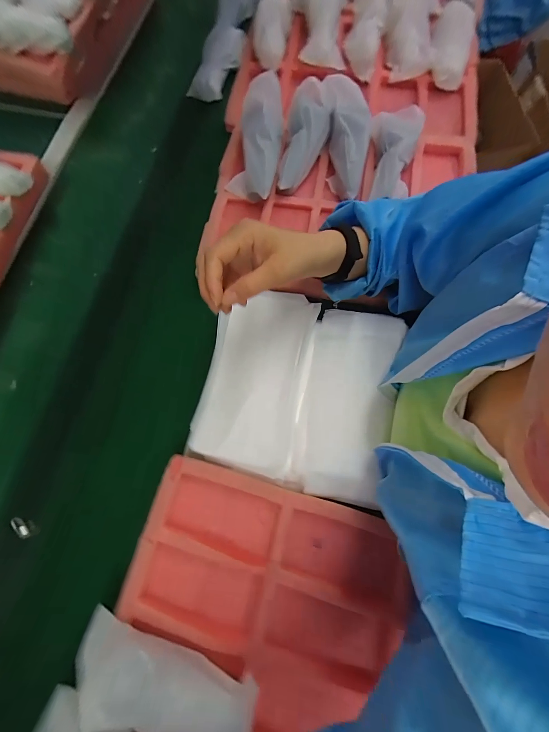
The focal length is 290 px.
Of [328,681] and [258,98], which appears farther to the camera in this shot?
[258,98]

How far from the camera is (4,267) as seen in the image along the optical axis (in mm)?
468

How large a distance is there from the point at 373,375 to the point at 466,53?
66.8 cm

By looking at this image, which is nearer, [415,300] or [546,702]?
[546,702]

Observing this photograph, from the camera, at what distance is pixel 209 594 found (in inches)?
13.74

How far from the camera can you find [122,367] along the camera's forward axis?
2.299ft

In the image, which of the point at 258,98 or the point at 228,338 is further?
the point at 258,98

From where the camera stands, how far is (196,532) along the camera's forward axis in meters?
0.37

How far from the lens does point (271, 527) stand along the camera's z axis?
37.4cm

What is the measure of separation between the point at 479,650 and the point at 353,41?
84.9 centimetres

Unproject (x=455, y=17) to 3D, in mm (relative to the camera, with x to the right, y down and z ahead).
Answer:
(347, -668, 552)

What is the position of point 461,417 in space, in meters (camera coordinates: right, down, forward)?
(0.175, 0.048, 0.275)

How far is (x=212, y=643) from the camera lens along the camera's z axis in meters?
0.34

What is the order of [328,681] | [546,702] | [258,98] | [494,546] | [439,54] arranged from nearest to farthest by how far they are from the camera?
1. [546,702]
2. [494,546]
3. [328,681]
4. [258,98]
5. [439,54]

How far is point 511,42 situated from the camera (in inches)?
37.57

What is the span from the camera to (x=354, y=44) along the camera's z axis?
53.6 centimetres

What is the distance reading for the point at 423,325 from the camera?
332 mm

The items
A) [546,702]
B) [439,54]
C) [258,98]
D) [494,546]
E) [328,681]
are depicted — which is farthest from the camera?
[439,54]

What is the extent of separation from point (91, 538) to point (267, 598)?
450mm

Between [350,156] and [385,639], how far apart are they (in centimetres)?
68.8

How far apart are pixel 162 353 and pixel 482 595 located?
77.6cm

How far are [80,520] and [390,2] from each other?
1.18 m

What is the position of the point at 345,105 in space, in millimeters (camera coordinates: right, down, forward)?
(110, -408, 451)
